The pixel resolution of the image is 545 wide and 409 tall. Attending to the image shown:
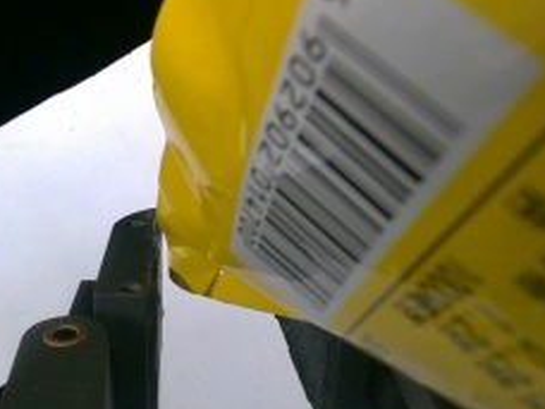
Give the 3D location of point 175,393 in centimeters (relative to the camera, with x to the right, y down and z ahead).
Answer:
(-4.4, 8.5, 22.7)

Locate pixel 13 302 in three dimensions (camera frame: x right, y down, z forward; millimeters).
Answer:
(-147, 56, 274)

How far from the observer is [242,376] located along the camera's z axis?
0.749 ft

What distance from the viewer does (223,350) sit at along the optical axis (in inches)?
9.35

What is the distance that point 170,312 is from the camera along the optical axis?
0.838ft

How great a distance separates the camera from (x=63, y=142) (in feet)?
1.180

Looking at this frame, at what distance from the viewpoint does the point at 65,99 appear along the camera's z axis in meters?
0.393

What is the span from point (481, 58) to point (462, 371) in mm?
31

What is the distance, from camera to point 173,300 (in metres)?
0.259

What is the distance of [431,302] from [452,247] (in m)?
0.012

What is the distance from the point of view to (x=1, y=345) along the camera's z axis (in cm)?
25.7

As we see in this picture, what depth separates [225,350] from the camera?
23.7cm

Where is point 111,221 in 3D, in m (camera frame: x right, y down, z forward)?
(-0.097, 0.010, 0.302)

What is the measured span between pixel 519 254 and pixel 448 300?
11mm

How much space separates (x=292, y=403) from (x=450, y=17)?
0.197m

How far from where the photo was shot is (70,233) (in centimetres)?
30.1

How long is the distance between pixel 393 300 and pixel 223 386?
18.8 cm
